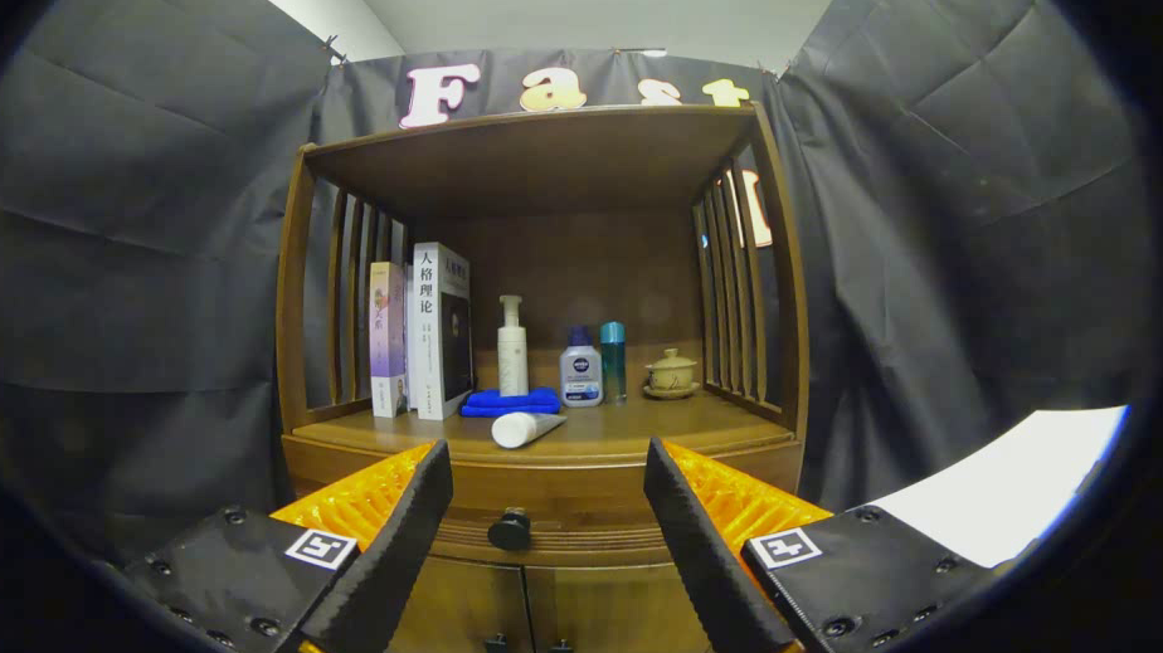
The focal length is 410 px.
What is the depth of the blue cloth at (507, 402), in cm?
57.2
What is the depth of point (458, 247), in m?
0.77
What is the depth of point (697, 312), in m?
0.70
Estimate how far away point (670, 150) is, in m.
0.51
